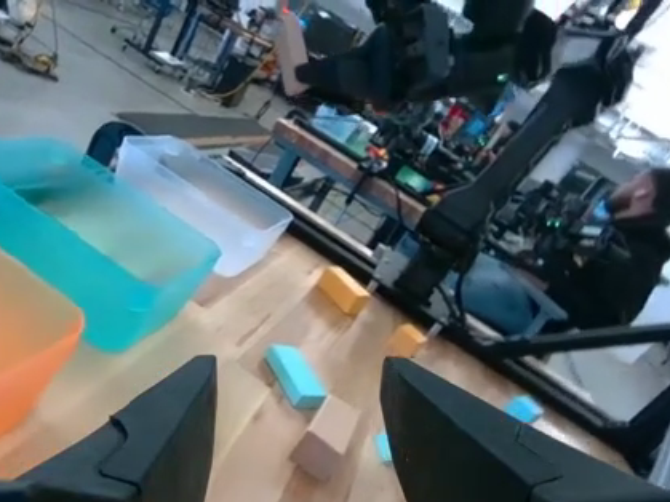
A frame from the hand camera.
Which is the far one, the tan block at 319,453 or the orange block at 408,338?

the orange block

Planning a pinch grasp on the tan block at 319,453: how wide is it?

3.0 cm

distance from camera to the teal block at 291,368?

43.9 cm

